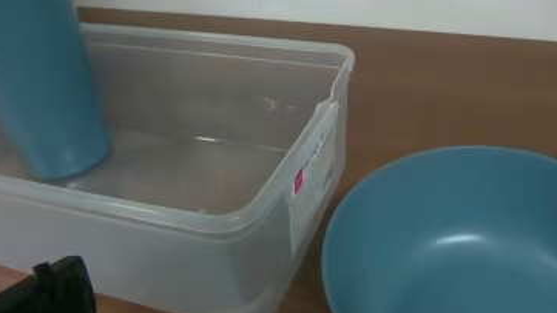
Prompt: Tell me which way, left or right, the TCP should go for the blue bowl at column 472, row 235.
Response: right

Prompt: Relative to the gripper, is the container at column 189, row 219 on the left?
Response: Yep.

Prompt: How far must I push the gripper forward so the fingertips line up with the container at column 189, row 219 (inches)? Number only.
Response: 4.3

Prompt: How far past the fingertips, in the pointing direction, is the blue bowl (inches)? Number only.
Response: 7.0

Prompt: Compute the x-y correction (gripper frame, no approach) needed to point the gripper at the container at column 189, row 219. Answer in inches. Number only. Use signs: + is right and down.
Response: [-2.6, 2.8]

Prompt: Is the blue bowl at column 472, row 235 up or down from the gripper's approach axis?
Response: down

